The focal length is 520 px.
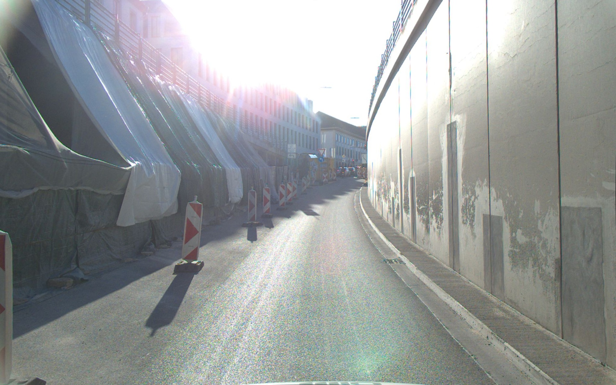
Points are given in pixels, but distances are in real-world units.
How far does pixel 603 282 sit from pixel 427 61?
298 inches

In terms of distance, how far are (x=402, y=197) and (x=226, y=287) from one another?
26.8 ft

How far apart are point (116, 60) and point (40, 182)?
806cm

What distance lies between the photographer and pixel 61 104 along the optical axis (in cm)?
2064

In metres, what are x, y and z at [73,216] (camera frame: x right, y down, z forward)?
(-3.93, 0.43, 8.51)

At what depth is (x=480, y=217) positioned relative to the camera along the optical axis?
7613 millimetres

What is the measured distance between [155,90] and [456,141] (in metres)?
11.5

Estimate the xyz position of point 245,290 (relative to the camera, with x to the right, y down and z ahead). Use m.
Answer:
(-1.00, 1.45, 7.74)

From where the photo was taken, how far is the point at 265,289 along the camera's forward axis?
786 cm

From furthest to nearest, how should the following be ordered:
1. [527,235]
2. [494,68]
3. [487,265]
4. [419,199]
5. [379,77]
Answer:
[379,77], [419,199], [487,265], [494,68], [527,235]

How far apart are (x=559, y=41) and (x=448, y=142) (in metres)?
4.39

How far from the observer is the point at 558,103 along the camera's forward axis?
5.10 metres

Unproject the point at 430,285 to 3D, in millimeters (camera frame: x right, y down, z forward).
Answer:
(1844, 1443, 8137)

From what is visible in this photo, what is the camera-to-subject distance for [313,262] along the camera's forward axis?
1049 centimetres

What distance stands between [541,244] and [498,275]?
1.47 meters

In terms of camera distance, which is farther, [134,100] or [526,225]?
[134,100]

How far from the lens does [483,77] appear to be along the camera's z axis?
7.33 meters

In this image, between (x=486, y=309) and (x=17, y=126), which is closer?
(x=486, y=309)

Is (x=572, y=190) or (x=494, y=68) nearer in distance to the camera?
(x=572, y=190)

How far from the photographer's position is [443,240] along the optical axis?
1002 cm

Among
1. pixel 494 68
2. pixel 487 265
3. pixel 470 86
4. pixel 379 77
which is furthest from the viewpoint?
pixel 379 77

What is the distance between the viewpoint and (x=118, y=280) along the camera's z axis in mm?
8336

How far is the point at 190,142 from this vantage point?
1742 cm
